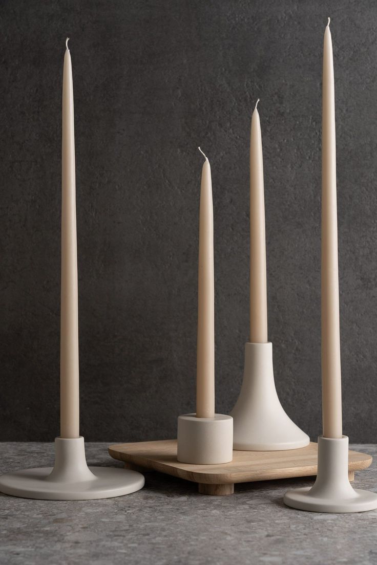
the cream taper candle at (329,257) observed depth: 1.15 m
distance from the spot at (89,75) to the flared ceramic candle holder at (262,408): 0.60 m
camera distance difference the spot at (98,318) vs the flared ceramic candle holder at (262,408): 0.28 m
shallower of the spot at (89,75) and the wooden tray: the wooden tray
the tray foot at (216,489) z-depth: 1.24 m
